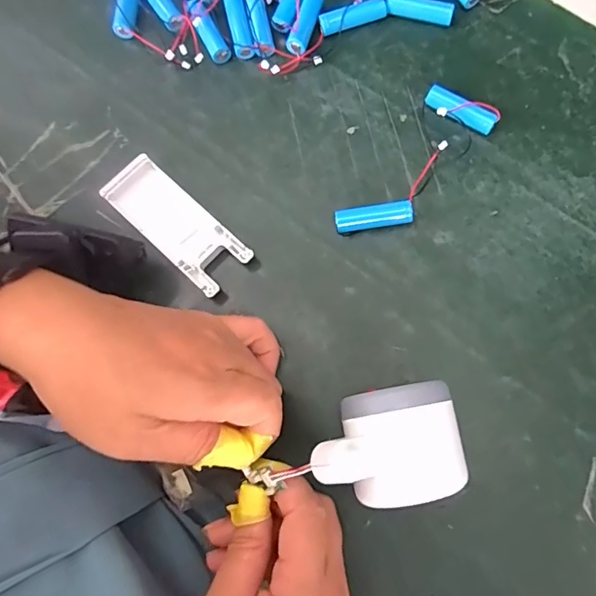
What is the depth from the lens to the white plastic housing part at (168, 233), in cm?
31.8
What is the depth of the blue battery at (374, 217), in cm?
31.6
